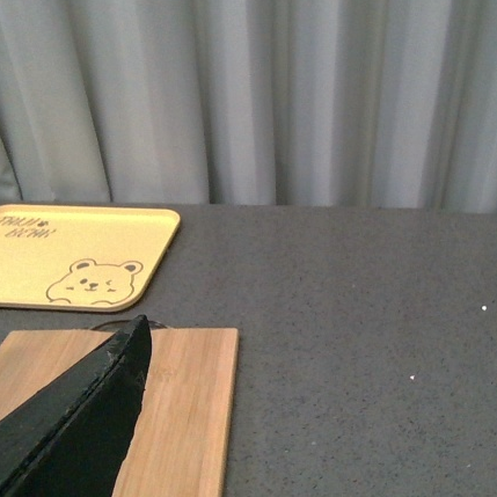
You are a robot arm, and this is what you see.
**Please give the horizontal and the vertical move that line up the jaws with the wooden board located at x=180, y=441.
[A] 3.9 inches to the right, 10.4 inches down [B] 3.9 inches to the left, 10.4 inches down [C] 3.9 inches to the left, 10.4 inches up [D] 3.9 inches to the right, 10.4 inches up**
B

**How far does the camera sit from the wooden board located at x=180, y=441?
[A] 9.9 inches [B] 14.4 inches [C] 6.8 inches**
B

